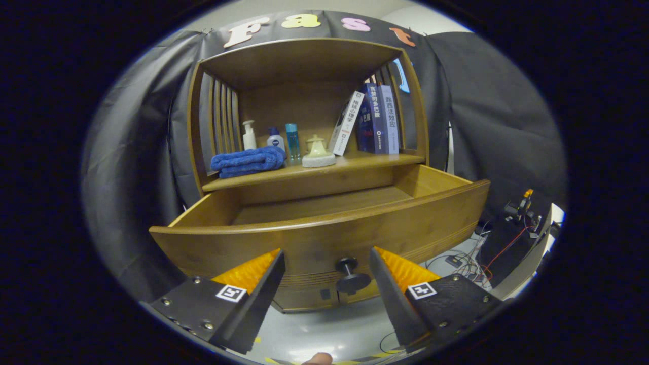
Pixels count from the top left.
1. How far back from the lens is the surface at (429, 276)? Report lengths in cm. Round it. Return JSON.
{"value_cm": 8}
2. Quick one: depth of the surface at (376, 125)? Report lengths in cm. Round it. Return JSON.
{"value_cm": 45}
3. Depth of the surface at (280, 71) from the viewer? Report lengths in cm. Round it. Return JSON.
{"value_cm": 41}
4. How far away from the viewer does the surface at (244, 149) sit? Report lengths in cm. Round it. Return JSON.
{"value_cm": 52}
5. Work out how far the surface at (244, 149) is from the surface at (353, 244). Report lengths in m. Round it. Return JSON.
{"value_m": 0.54}
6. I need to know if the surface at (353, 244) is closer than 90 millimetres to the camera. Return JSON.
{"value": false}
